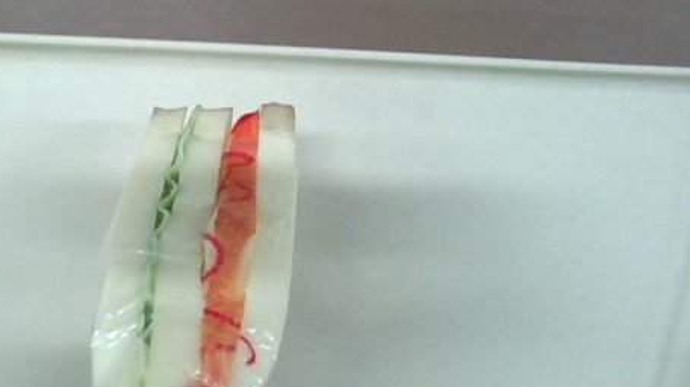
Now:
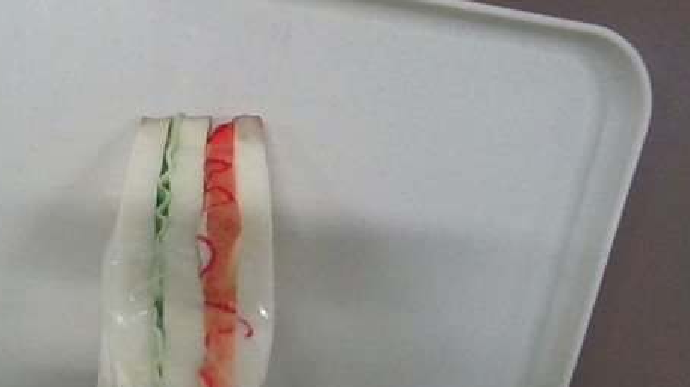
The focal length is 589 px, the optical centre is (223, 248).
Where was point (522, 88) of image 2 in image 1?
[643, 129]
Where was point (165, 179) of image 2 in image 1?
moved
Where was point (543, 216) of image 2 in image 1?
[667, 239]
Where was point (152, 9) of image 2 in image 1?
[314, 101]
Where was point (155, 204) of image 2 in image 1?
moved
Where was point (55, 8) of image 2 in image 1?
[233, 109]
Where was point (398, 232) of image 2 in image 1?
[535, 265]
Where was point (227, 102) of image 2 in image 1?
[382, 171]
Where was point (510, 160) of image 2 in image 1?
[634, 193]
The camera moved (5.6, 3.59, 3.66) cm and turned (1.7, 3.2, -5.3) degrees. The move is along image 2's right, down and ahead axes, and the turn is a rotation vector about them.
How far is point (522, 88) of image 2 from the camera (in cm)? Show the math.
In image 1: (643, 129)
Lens distortion: small
Without the rotation = (643, 129) rotated by (-1.7, -3.2, 5.3) degrees = (601, 187)
Disparity in y = 187 − 88 = 99 px
Pixels from centre = 187 − 248 = -61 px
Depth = (focal length × move down − pixels from centre × move ahead) ÷ disparity = (589 × 3.59 − (-61) × 3.66) ÷ 99 = (2114.51 − (-223.26)) ÷ 99 = 2337.77 ÷ 99 = 23.6 cm
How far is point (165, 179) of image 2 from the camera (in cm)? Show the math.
In image 1: it moved, so can't triangulate
Estimated depth ≈ 19.4 cm
